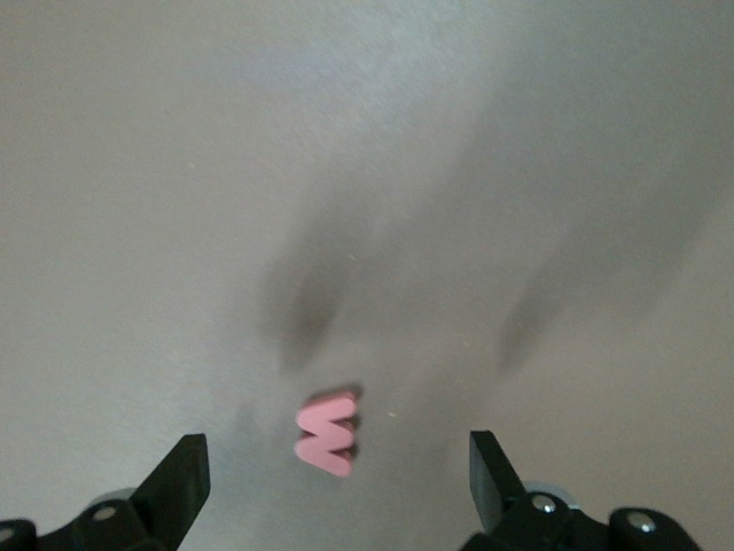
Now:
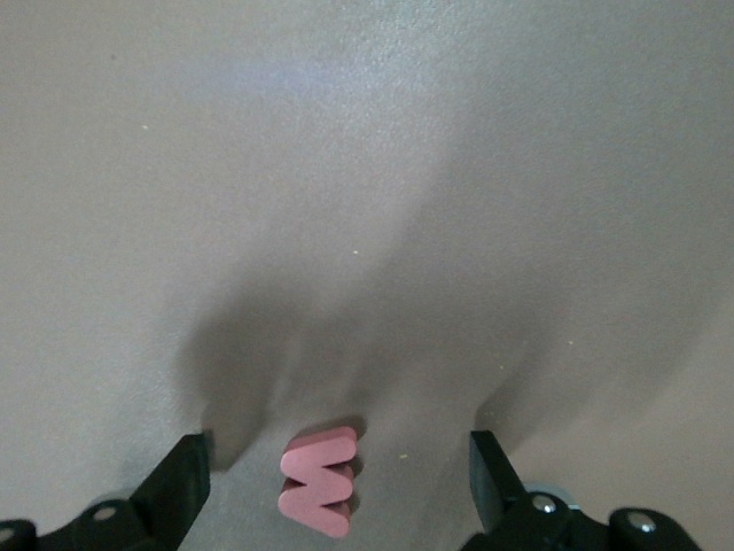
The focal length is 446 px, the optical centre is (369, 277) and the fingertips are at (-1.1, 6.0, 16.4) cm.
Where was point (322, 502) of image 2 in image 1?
[330, 449]
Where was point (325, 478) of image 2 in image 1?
[332, 431]
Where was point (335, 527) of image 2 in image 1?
[340, 468]
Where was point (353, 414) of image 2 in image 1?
[354, 381]
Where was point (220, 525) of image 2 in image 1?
[251, 467]
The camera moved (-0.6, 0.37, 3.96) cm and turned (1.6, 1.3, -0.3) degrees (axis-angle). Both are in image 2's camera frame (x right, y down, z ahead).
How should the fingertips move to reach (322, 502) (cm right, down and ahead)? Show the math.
Match in image 1: (330, 449)
Lens distortion: small
With the camera's turn undone = (330, 449) rotated by (-1.6, -1.3, 0.3) degrees = (318, 464)
Parallax in y = 464 - 502 = -38 px
Pixels from centre = 464 - 277 = 187 px
Depth = (focal length * move down - pixels from centre * move ahead) / parallax = (446 * 0.37 - 187 * 3.96) / (-38) = (165.02 - 740.52) / (-38) = -575.5 / (-38) = 15.1 cm
Right of the camera = (x - centre x) * depth / focal length = (322 - 369) * 15.1 / 446 = -1.6 cm
Down from the camera = (y - centre y) * depth / focal length = (502 - 277) * 15.1 / 446 = 7.6 cm
Offset = (right, down, depth) - fingertips = (-1.6, 7.6, 15.1) - (-1.1, 6.0, 16.4) = (-0.5, 1.6, -1.3) cm
Would the fingertips close on that exact spot? maybe
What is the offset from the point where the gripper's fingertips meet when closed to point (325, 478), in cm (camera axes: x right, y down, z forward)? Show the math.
Match in image 1: (332, 431)
Lens distortion: small
With the camera's turn undone = (332, 431) rotated by (-1.6, -1.3, 0.3) degrees = (321, 445)
Parallax in y = 445 - 478 = -33 px
Pixels from centre = 445 - 277 = 168 px
Depth = (focal length * move down - pixels from centre * move ahead) / parallax = (446 * 0.37 - 168 * 3.96) / (-33) = (165.02 - 665.28) / (-33) = -500.26 / (-33) = 15.2 cm
Right of the camera = (x - centre x) * depth / focal length = (325 - 369) * 15.2 / 446 = -1.5 cm
Down from the camera = (y - centre y) * depth / focal length = (478 - 277) * 15.2 / 446 = 6.9 cm
Offset = (right, down, depth) - fingertips = (-1.5, 6.9, 15.2) - (-1.1, 6.0, 16.4) = (-0.4, 0.9, -1.2) cm
Would the fingertips close on that exact spot? yes
